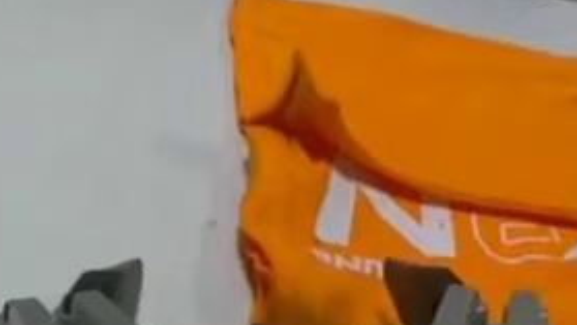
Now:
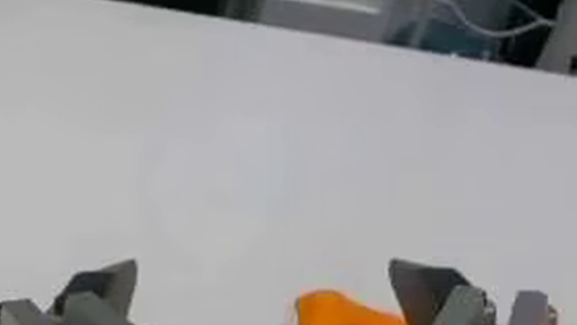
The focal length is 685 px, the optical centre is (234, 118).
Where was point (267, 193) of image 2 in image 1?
[225, 13]
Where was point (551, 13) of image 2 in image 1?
hidden
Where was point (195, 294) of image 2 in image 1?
[168, 48]
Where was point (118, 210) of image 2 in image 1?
[119, 9]
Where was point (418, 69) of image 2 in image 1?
out of view
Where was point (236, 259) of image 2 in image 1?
[198, 38]
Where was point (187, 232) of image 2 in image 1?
[165, 23]
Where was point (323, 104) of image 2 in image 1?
out of view
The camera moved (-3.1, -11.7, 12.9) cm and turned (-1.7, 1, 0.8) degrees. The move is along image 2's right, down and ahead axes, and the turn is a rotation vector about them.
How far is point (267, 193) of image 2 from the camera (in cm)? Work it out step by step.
In image 1: (225, 13)
Lens distortion: small
Without the rotation = (225, 13) rotated by (1.7, -1, -0.8) degrees = (211, -8)
Parallax in y = -8 - 193 = -201 px
Pixels from centre = -8 - 118 = -126 px
Depth = (focal length * move down - pixels from centre * move ahead) / parallax = (685 * (-11.7) - (-126) * 12.9) / (-201) = (-8014.5 - (-1625.4)) / (-201) = -6389.1 / (-201) = 31.8 cm
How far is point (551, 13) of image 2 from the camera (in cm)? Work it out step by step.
In image 1: hidden, so can't triangulate
Estimated depth: about 166.9 cm
